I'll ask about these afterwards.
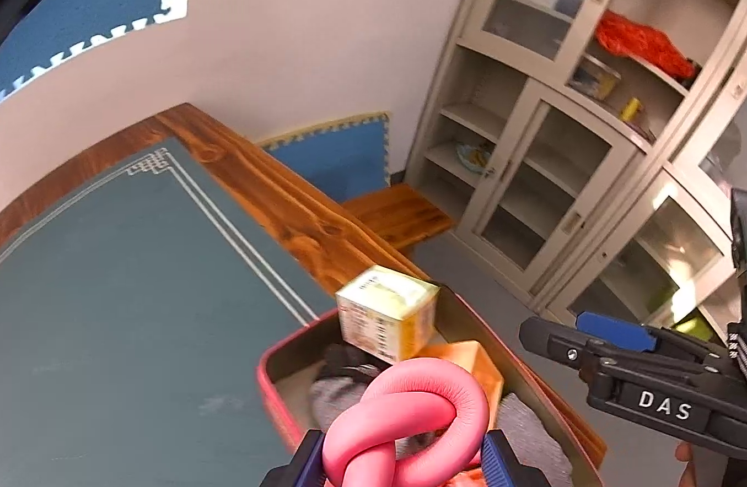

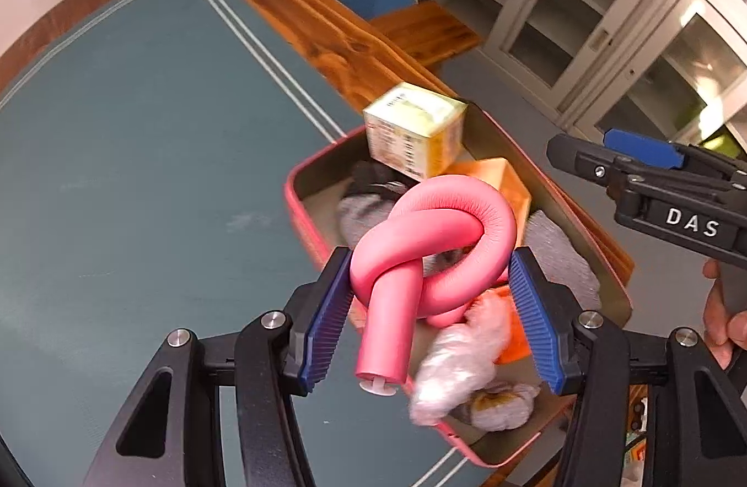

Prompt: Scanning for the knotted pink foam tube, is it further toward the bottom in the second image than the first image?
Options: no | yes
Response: no

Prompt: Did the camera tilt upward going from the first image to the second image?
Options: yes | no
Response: no

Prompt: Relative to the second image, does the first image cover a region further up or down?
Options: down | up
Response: up

